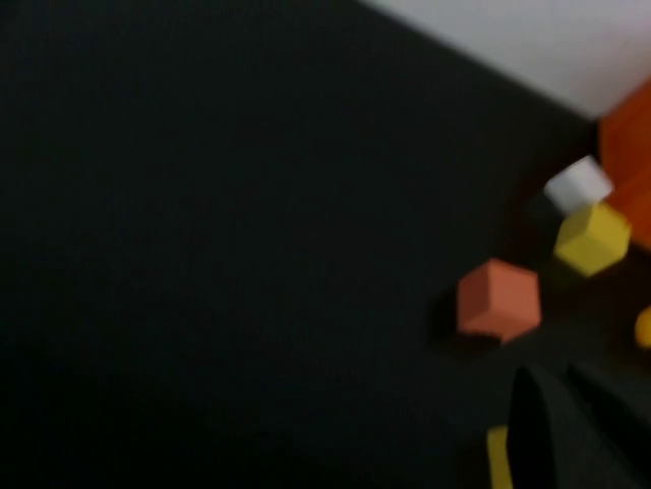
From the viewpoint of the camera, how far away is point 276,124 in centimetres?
43.0

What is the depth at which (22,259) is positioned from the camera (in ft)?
1.038

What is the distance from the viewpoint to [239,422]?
1.052 feet

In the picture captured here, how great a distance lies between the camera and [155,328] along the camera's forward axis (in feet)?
1.070

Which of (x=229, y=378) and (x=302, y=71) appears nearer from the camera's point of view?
(x=229, y=378)

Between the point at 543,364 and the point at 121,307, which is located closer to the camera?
the point at 121,307

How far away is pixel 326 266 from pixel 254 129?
10.9 centimetres

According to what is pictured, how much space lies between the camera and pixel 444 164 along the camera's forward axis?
0.478 m

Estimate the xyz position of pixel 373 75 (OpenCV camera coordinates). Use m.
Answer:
(0.042, -0.143, 0.498)

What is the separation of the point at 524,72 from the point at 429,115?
131 millimetres

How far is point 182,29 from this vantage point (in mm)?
441

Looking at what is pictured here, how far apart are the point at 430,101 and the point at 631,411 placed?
446 mm

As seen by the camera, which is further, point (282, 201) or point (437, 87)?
point (437, 87)

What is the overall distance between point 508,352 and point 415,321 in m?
0.071

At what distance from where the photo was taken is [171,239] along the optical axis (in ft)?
1.163

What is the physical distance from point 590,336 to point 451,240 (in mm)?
125

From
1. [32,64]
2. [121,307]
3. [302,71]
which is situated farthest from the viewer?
[302,71]

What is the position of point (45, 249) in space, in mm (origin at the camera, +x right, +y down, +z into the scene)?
(-144, -2, 323)

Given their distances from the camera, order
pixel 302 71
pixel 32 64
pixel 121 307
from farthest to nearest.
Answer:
pixel 302 71, pixel 32 64, pixel 121 307

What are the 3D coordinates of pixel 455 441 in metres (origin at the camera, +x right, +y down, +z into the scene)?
(0.079, 0.112, 0.367)

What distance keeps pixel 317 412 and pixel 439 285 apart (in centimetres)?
13.1

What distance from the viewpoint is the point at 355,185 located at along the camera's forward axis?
431 millimetres

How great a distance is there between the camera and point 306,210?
0.404 meters
